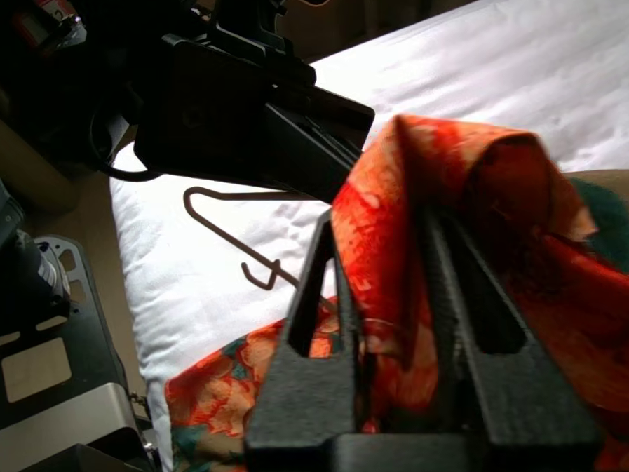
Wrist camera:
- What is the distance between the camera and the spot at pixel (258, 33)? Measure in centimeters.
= 23.6
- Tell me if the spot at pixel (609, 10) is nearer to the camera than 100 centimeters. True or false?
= true
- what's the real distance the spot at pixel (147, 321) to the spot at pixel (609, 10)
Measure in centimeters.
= 83.6
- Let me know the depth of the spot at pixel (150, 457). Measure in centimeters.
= 50.4
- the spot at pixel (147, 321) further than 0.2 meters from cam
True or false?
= true
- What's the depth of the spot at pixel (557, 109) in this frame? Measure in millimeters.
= 623
